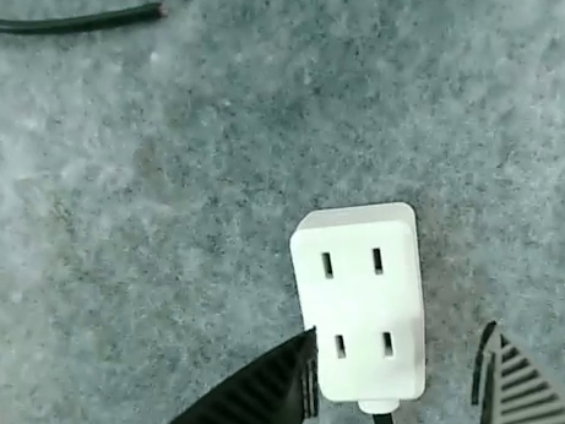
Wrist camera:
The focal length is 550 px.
**Question:** What's the range from the camera to the white outlet socket at (360,303) (centimeters)? Tell me briefly.
**Answer:** Close to 13.1cm.

**Question:** In this image, is the white outlet socket at (360,303) narrower than 5cm?
**Answer:** Yes.

**Question:** What's the span of the white outlet socket at (360,303) along its longest direction (centimeters)? Tell me briefly.
**Answer:** 5.4cm end to end.

